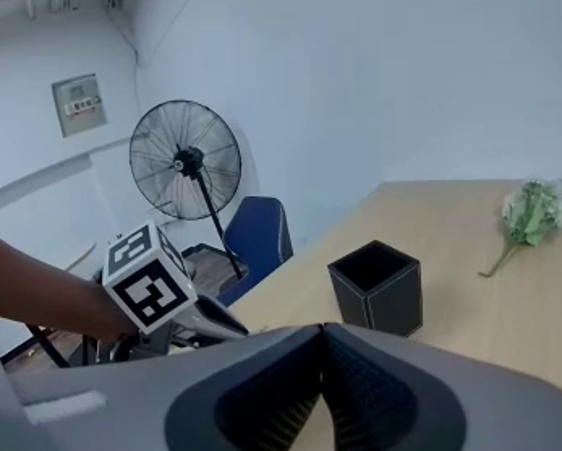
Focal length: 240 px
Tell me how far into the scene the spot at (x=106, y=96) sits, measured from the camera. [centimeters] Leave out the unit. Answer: 223.4
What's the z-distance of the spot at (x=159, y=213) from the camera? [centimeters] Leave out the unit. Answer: 285.0
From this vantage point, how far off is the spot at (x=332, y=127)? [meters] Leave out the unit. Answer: 1.006
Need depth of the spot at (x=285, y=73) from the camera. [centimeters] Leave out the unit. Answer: 105.1
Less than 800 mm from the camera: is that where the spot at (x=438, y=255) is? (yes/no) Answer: yes
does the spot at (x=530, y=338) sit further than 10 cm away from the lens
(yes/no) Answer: yes
